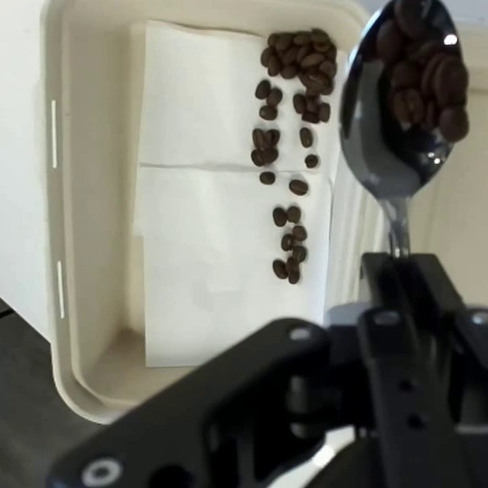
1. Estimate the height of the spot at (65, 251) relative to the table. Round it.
It's 3 cm up.
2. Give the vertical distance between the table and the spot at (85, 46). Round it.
It's 3 cm up.
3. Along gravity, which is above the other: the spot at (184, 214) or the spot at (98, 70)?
It's the spot at (98, 70).
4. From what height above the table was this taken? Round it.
The camera is at 33 cm.
